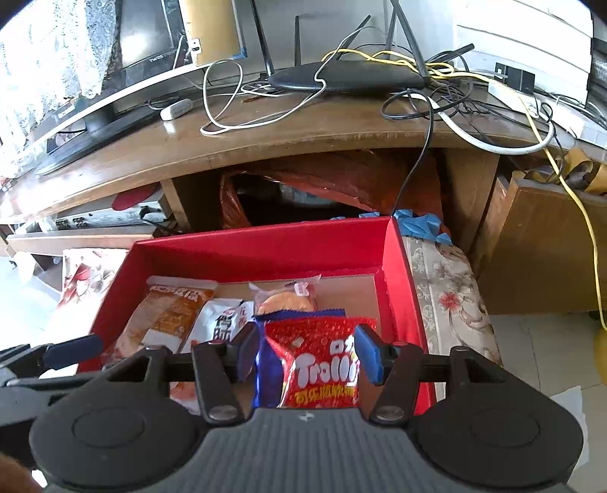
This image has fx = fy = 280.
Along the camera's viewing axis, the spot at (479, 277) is 323 mm out.
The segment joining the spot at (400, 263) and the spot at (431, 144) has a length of 135 mm.
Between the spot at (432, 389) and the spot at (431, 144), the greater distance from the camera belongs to the spot at (431, 144).
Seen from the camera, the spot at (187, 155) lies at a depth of 271 mm.
